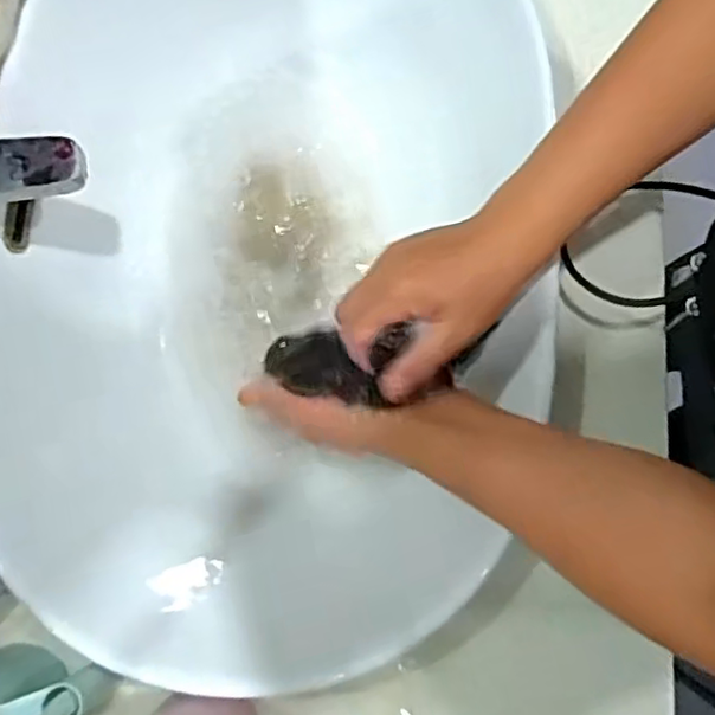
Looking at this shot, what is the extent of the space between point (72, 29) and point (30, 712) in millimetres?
460

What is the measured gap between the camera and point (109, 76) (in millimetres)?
593

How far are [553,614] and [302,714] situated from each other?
182mm

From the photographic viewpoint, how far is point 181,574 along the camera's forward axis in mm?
526

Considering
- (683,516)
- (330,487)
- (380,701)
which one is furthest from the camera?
(330,487)

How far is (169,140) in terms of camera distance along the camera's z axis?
625mm

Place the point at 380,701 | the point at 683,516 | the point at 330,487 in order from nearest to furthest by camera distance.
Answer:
the point at 683,516 < the point at 380,701 < the point at 330,487

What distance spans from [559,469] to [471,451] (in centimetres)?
5.3

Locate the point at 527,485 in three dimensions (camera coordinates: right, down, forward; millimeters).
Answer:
(90, 66, 401)

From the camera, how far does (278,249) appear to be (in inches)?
24.80

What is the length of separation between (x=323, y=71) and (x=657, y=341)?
0.353 m

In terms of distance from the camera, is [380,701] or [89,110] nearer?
[380,701]

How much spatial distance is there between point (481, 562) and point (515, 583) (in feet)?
0.116

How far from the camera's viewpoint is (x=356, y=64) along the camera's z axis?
25.10 inches

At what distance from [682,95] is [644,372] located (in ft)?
0.725

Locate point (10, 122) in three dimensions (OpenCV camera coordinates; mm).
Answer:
(-257, -176, 568)

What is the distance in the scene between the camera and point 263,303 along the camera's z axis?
623 millimetres

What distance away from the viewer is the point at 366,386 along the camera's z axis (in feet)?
1.498

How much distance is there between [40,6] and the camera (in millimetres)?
552

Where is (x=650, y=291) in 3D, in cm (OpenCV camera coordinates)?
(22.0, -5.0, 55.9)

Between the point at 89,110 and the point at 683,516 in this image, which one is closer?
the point at 683,516

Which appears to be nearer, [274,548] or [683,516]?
[683,516]

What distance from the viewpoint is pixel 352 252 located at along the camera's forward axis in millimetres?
630
